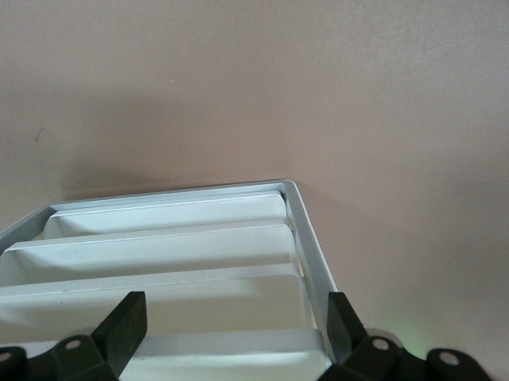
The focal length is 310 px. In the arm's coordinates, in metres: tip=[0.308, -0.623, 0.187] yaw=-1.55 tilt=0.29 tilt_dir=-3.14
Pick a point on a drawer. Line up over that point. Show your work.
Drawer: pixel (307, 239)
Spot straight below the gripper: (237, 310)
Offset right in the image ≈ 0.045 m
Offset up in the image ≈ 0.008 m
Image right, in the arm's axes = (cos(yaw), sin(yaw)) = (cos(-1.55), sin(-1.55)) = (0.021, -1.000)
Image up, in the arm's axes = (-sin(yaw), cos(yaw)) = (1.000, 0.021)
Move = offset right × image right + offset up × image up = 0.045 × (0.021, -1.000) + 0.008 × (1.000, 0.021) = (0.009, -0.045) m
Target = tip + move = (0.308, -0.623) + (0.009, -0.045) = (0.317, -0.668) m
Distance to move = √(0.009² + (-0.045)²) = 0.046 m
Already lined up (within 0.02 m)? 0.046 ≥ 0.02, so no
